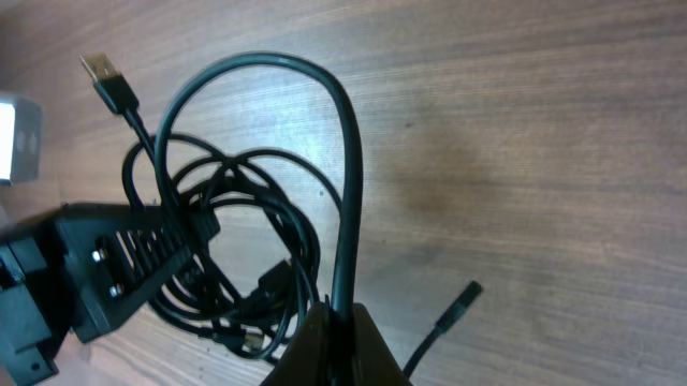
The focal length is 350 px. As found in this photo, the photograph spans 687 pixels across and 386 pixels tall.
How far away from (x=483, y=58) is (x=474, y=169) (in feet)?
0.286

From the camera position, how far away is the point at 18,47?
2.165 ft

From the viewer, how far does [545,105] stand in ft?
0.826

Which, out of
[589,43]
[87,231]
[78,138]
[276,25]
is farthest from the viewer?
[78,138]

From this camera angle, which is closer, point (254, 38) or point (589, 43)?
point (589, 43)

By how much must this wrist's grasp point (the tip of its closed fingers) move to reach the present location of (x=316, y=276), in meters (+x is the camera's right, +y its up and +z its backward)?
(-0.014, -0.015, -0.112)

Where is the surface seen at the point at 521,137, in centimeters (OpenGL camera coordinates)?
(13.6, 4.1, -26.0)

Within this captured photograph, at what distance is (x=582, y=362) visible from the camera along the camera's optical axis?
248mm

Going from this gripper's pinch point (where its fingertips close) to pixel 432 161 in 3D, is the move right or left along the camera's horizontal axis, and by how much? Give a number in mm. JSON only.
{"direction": "right", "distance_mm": 78}

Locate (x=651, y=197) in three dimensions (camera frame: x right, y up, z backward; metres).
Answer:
(0.204, -0.004, -0.226)

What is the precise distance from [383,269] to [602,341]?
167mm

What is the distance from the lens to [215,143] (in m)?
0.416

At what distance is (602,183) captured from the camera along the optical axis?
9.35 inches

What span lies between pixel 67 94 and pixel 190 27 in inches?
12.57

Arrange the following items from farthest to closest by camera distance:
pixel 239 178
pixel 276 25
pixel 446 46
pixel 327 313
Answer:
pixel 276 25 > pixel 446 46 > pixel 239 178 > pixel 327 313

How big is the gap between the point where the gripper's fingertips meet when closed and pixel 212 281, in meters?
0.144

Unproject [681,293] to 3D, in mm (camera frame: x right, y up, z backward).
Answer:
(218, -65, -221)

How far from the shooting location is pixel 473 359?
28.4 cm

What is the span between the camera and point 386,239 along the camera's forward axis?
1.037 ft

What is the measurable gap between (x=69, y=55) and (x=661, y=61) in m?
0.758

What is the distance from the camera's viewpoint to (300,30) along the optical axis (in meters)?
0.351

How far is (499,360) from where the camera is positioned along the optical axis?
27.4 cm

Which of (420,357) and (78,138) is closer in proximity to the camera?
(420,357)

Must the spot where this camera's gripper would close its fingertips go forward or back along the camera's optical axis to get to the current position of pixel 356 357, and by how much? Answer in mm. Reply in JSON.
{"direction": "back", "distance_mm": 31}

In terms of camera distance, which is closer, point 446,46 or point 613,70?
point 613,70

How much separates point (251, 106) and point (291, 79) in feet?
0.194

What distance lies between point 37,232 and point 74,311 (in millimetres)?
43
